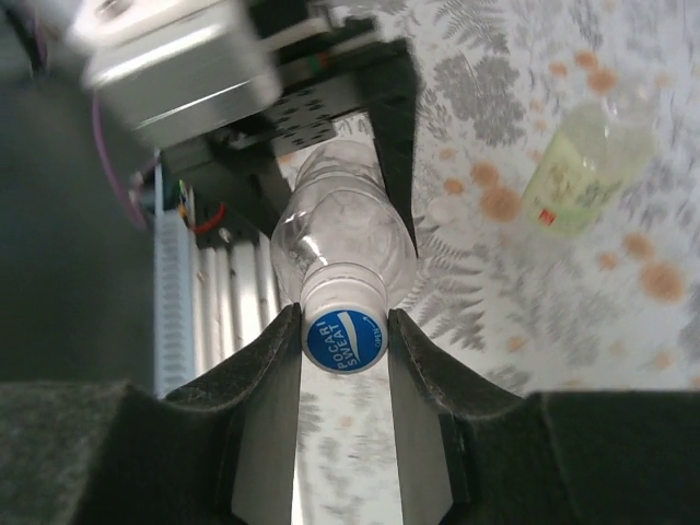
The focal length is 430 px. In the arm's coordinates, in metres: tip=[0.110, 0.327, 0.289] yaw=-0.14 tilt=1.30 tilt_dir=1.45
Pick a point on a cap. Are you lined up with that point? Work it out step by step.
Cap: pixel (345, 338)
Spot straight below the gripper: (371, 404)
Error right in the picture ~ 0.002 m
Error up in the picture ~ -0.017 m (measured in the arm's xy plane; from this camera angle, the point appears above the landing spot)
Picture right, in the arm's axes = (cos(yaw), sin(yaw)) = (cos(-0.14), sin(-0.14)) = (0.990, -0.140)
Picture up, in the arm's axes = (-sin(yaw), cos(yaw)) = (0.140, 0.990)
Move = error right * picture right + error up * picture up = 0.002 * (0.990, -0.140) + (-0.017) * (0.140, 0.990) = (0.000, -0.017) m
Target = tip + move = (0.110, 0.327) + (0.000, -0.017) = (0.110, 0.310) m
Distance to move = sqrt(0.000**2 + (-0.017)**2) = 0.017 m
Lined up (within 0.02 m)? 0.017 < 0.02, so yes
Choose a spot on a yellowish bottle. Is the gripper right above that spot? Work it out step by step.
Yellowish bottle: pixel (585, 164)
Spot straight below the gripper: (371, 404)
Error right in the picture ~ 0.153 m
Error up in the picture ~ 0.137 m
Picture right, in the arm's axes = (cos(yaw), sin(yaw)) = (cos(-0.14), sin(-0.14)) = (0.990, -0.140)
Picture up, in the arm's axes = (-sin(yaw), cos(yaw)) = (0.140, 0.990)
Move = error right * picture right + error up * picture up = 0.153 * (0.990, -0.140) + 0.137 * (0.140, 0.990) = (0.171, 0.114) m
Target = tip + move = (0.110, 0.327) + (0.171, 0.114) = (0.281, 0.441) m
Distance to move = sqrt(0.171**2 + 0.114**2) = 0.206 m
Lined up (within 0.02 m)? 0.206 >= 0.02, so no
